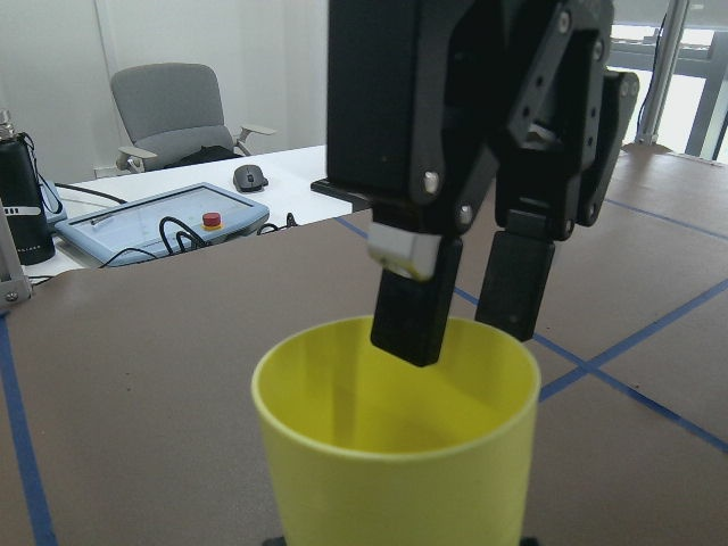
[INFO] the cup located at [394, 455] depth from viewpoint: 11.0 centimeters
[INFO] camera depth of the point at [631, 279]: 59.2 centimeters
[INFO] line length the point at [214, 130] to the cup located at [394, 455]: 212.6 centimeters
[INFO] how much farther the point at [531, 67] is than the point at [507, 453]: 2.9 centimeters
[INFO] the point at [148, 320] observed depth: 49.8 centimeters
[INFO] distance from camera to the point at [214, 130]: 206.1 centimeters
